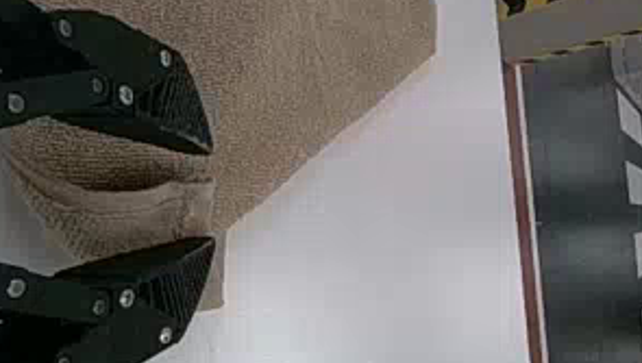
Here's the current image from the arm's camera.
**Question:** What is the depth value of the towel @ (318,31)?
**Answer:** Maybe 11.8 inches.

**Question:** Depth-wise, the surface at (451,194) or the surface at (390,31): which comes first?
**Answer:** The surface at (390,31) sits closer.

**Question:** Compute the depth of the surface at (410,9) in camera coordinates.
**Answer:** That's 15.1 inches.

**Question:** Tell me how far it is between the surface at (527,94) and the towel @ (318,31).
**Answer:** I get 124.7 inches.

